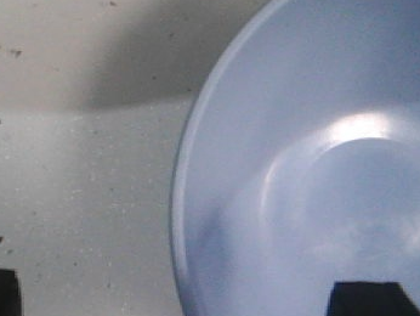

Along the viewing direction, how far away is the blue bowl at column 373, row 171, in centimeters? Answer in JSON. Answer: {"estimate_cm": 19.9}
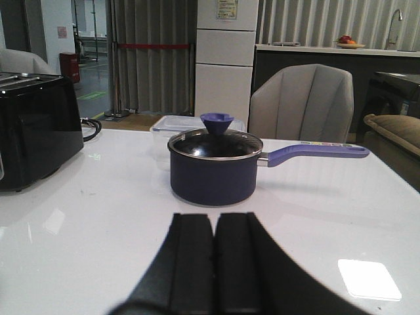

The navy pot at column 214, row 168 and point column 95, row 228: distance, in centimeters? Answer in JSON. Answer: {"estimate_cm": 19.9}
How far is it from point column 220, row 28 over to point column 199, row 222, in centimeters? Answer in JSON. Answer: {"estimate_cm": 329.3}
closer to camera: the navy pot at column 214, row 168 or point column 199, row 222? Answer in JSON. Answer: {"estimate": "point column 199, row 222"}
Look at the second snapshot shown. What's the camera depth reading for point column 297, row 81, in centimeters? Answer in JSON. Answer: {"estimate_cm": 158.0}
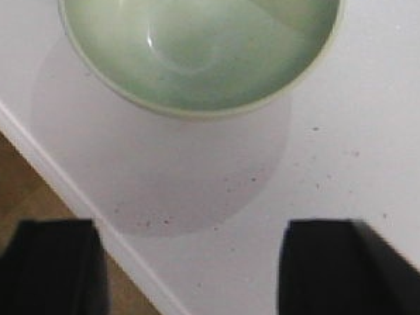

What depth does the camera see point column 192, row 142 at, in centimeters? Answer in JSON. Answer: {"estimate_cm": 35.8}
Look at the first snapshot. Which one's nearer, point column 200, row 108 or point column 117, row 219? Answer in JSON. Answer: {"estimate": "point column 200, row 108"}
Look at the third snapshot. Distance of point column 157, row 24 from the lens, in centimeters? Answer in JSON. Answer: {"estimate_cm": 35.5}
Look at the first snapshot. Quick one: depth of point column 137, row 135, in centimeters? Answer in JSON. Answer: {"estimate_cm": 19.3}
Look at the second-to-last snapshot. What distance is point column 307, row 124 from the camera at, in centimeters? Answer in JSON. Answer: {"estimate_cm": 156.9}
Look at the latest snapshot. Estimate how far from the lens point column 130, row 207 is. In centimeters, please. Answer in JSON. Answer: {"estimate_cm": 34.8}
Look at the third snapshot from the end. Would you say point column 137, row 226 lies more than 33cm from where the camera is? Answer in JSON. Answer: {"estimate": false}
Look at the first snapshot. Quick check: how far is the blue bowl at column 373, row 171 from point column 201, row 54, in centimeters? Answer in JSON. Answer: {"estimate_cm": 6.9}
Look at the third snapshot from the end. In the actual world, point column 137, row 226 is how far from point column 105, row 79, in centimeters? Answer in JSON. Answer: {"estimate_cm": 4.9}
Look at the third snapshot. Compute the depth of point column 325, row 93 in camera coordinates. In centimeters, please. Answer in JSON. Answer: {"estimate_cm": 36.8}
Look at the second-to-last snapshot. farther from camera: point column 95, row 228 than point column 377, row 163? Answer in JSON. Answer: {"estimate": false}
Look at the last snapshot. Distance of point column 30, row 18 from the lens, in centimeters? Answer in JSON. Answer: {"estimate_cm": 37.2}
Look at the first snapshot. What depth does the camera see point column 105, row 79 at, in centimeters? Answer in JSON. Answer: {"estimate_cm": 19.5}
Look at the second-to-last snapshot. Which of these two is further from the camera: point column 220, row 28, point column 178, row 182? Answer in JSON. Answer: {"estimate": "point column 220, row 28"}
